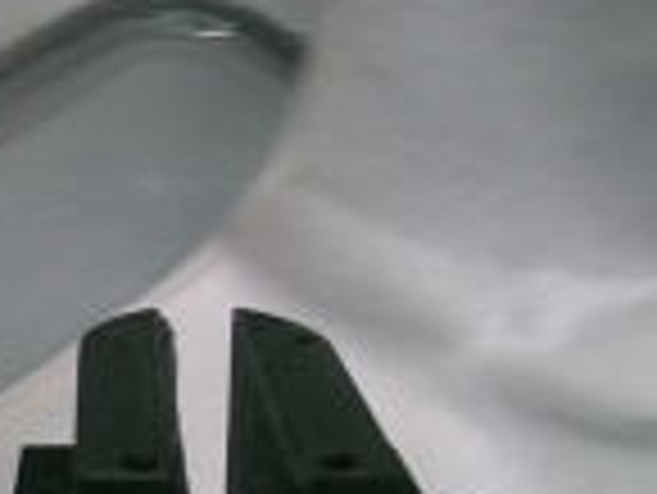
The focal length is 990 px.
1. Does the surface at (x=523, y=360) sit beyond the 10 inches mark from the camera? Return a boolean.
false
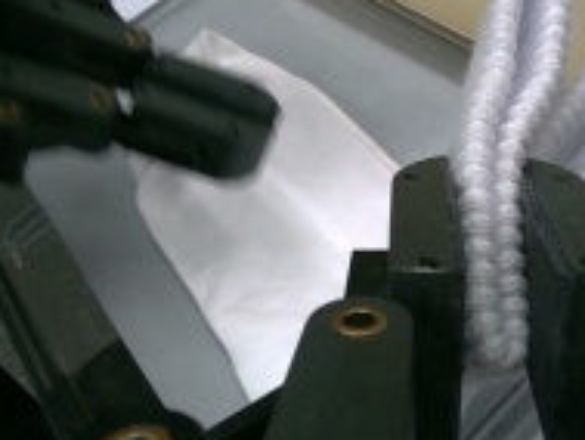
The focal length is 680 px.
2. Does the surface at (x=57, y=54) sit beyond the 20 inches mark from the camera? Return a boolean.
false
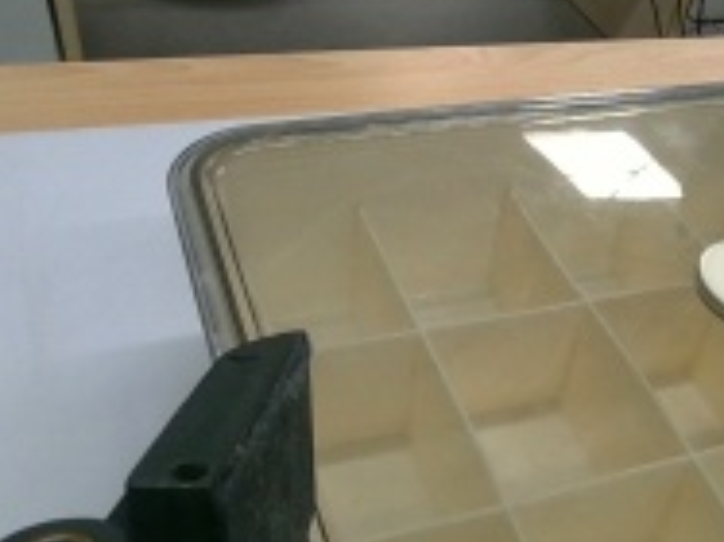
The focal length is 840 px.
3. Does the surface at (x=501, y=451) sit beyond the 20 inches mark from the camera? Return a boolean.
false
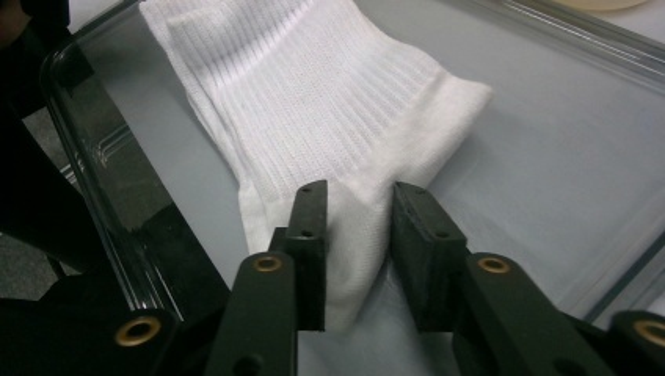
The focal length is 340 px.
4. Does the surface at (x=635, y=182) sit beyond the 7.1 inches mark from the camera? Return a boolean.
false
